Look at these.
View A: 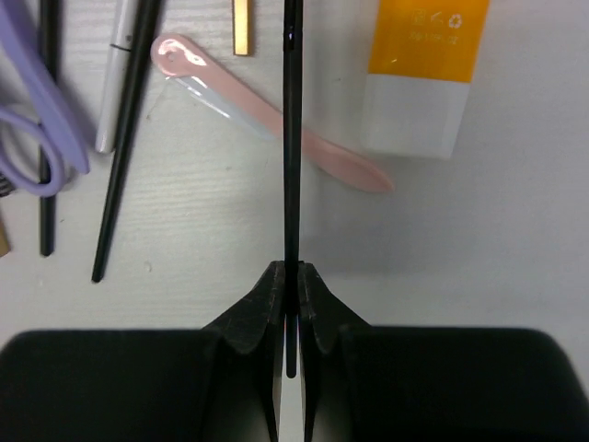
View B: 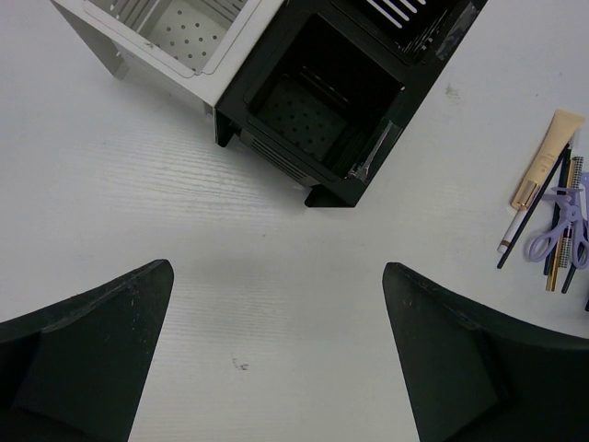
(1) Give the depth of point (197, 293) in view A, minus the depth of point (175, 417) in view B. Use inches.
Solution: -6.7 inches
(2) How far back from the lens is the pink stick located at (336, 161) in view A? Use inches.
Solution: 5.7 inches
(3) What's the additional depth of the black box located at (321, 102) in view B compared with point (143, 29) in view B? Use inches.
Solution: 1.7 inches
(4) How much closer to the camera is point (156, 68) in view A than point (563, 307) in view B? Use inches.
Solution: 11.1 inches
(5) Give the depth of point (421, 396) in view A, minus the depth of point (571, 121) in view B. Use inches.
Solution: -14.3 inches
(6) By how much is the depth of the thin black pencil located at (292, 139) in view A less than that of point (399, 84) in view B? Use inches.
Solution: 4.9 inches
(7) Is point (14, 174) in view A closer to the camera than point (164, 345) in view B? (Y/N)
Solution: Y
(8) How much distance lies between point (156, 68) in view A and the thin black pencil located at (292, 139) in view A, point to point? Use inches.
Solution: 2.5 inches
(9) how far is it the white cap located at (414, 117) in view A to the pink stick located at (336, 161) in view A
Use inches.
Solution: 1.3 inches
